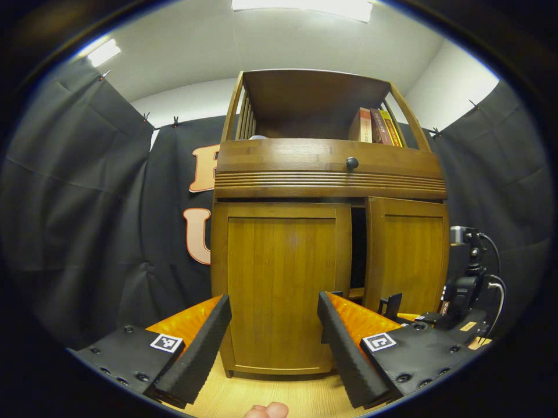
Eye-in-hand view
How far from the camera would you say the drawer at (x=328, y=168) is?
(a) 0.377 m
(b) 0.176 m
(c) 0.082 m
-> a
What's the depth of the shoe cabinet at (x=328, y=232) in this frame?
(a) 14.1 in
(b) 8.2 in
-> a
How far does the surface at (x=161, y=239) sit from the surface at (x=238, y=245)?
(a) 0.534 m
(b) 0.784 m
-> b
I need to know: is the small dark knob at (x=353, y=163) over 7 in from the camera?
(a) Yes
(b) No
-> a
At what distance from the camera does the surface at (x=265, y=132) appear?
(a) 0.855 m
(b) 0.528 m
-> a
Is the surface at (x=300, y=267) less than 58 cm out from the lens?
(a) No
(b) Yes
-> b
